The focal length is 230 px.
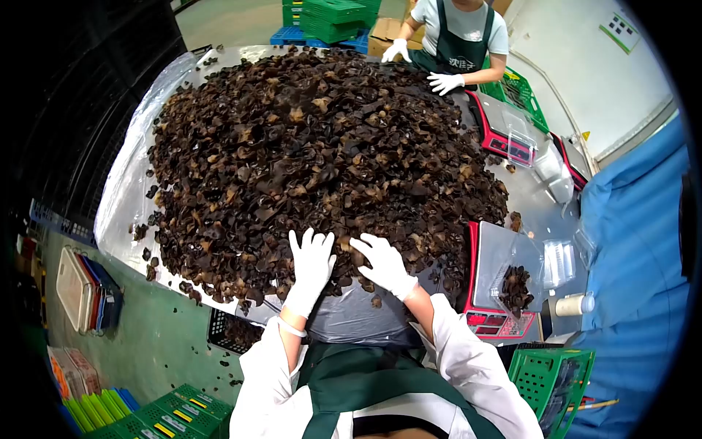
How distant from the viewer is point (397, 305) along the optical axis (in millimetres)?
528

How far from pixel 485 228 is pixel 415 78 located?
69.2 centimetres

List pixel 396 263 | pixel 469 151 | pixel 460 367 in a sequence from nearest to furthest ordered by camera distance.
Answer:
pixel 460 367 < pixel 396 263 < pixel 469 151

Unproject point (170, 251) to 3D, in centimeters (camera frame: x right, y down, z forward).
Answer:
(-49.6, 7.3, 46.5)

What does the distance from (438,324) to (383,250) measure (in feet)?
0.657

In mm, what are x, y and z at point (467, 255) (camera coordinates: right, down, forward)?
(330, 86, 581)

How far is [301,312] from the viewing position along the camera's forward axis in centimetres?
39.0

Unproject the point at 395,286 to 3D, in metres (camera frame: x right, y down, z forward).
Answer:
(0.090, 0.126, 0.446)

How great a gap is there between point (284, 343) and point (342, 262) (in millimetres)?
236

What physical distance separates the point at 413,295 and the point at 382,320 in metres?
0.141

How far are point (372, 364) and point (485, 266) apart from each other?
13.92 inches

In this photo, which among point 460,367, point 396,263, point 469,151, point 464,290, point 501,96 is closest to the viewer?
point 460,367

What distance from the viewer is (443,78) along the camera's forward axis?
2.515 ft

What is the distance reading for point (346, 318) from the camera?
1.691ft

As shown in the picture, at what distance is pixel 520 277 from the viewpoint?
0.449m

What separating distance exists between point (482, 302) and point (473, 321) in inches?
2.74

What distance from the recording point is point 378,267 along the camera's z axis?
1.567ft

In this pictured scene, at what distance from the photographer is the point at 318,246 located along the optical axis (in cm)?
47.0

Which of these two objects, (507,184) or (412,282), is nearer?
(412,282)

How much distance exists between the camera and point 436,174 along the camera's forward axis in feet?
1.840

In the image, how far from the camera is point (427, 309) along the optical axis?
15.56 inches

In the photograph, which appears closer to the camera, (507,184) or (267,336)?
(267,336)

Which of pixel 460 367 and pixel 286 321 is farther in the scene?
pixel 286 321
